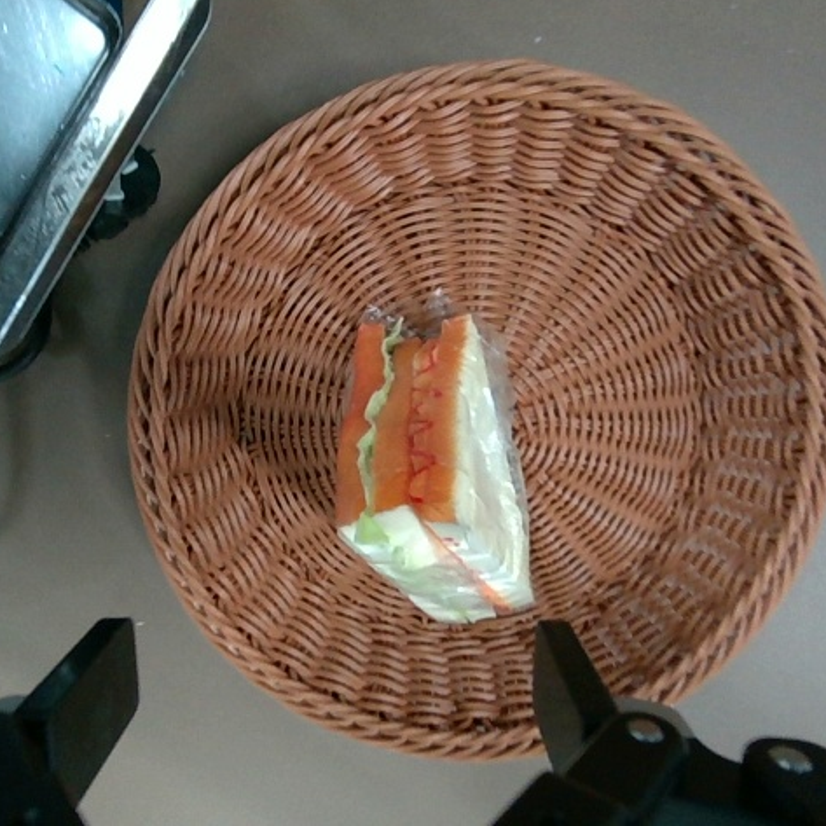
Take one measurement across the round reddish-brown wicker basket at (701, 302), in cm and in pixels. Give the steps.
True span ≈ 28.9 cm
Edge pixels: (149, 530), (819, 282)
Span in pixels = √((819 − 149)² + (530 − 282)²) = 714 px
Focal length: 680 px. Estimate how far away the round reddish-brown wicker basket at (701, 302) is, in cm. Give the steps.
Distance from the camera = focal length × true span ÷ span in pixels = 680 × 28.9 ÷ 714 = 27.5 cm
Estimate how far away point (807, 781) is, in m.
0.091
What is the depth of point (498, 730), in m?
0.301
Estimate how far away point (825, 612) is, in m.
0.351
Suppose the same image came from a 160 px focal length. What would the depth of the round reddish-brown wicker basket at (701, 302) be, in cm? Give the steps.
Distance from the camera = focal length × true span ÷ span in pixels = 160 × 28.9 ÷ 714 = 6.5 cm
